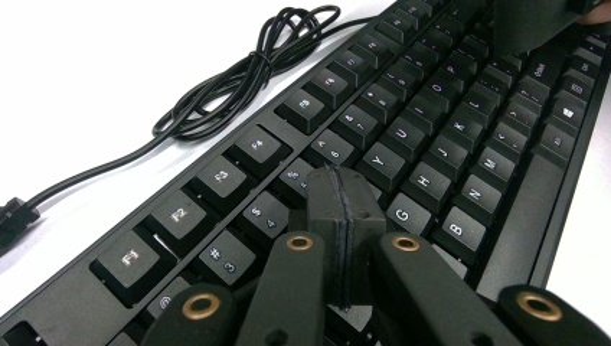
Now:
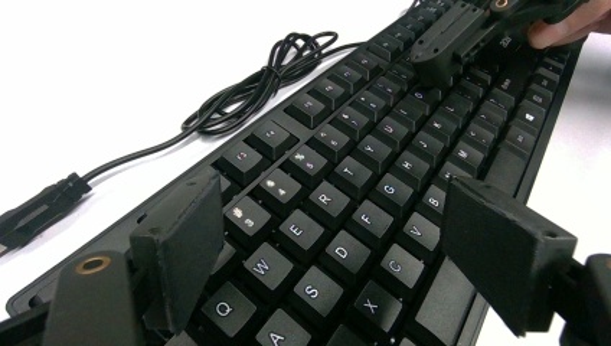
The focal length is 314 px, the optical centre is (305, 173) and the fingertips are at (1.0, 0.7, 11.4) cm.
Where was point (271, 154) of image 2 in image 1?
[258, 171]
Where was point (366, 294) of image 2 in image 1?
out of view
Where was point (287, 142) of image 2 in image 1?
[278, 153]
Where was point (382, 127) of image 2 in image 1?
[393, 131]
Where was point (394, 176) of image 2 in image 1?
[407, 196]
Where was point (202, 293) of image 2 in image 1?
out of view
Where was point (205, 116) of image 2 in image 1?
[181, 116]
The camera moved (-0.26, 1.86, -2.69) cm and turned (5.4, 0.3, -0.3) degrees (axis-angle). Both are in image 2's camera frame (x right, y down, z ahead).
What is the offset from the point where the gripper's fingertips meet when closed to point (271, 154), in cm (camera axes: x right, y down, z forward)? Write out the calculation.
Match in image 1: (258, 171)
Lens distortion: small
Without the rotation = (258, 171) rotated by (-5.4, -0.3, 0.3) degrees = (256, 200)
Shift in y = 200 - 154 = 46 px
Pixels from centre = 200 - 173 = 27 px
Depth = (focal length * move down - pixels from centre * move ahead) / shift = (314 * 1.86 - 27 * (-2.69)) / 46 = (584.04 - (-72.63)) / 46 = 656.67 / 46 = 14.3 cm
Right of the camera = (x - centre x) * depth / focal length = (271 - 305) * 14.3 / 314 = -1.5 cm
Down from the camera = (y - centre y) * depth / focal length = (154 - 173) * 14.3 / 314 = -0.9 cm
From the fingertips = (right, down, depth) - fingertips = (-1.5, -0.9, 14.3) - (1.0, 0.7, 11.4) = (-2.5, -1.6, 2.9) cm
Between the fingers? no
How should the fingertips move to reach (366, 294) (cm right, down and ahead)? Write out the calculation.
Match in image 1: out of view, so can't triangulate
Depth by eye ≈ 11.1 cm
Right of the camera = (x - centre x) * depth / focal length = (366 - 305) * 11.1 / 314 = 2.2 cm
Down from the camera = (y - centre y) * depth / focal length = (294 - 173) * 11.1 / 314 = 4.3 cm
From the fingertips = (right, down, depth) - fingertips = (2.2, 4.3, 11.1) - (1.0, 0.7, 11.4) = (1.2, 3.6, -0.3) cm
Between the fingers? no
